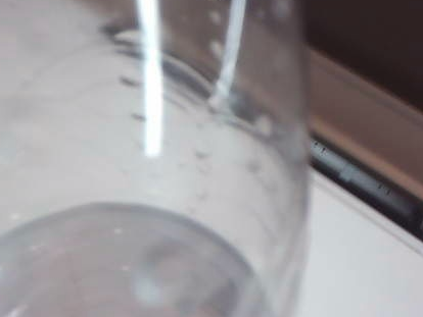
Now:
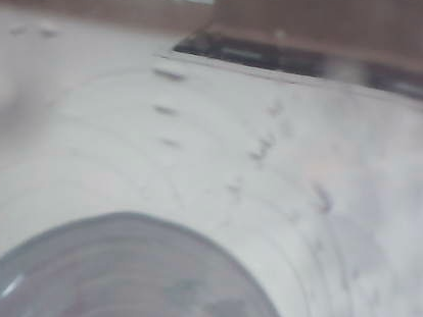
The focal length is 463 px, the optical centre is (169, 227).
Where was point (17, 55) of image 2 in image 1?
out of view
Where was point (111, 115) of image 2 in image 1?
[7, 81]
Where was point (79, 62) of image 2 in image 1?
out of view
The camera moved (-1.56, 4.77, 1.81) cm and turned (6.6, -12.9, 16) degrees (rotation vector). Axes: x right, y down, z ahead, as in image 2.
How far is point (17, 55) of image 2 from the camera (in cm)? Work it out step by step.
Match in image 1: out of view, so can't triangulate
Depth ≈ 48.2 cm
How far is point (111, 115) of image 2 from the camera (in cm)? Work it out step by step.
Match in image 1: (7, 81)
Lens distortion: small
With the camera's turn undone = (7, 81) rotated by (-6.6, 12.9, -16) degrees = (95, 176)
Shift in y = 176 − 115 = 61 px
Pixels from centre = 176 − 227 = -51 px
Depth = (focal length × move down − pixels from centre × move ahead) / shift = (463 × 4.77 − (-51) × 1.81) / 61 = (2208.51 − (-92.31)) / 61 = 2300.82 / 61 = 37.7 cm
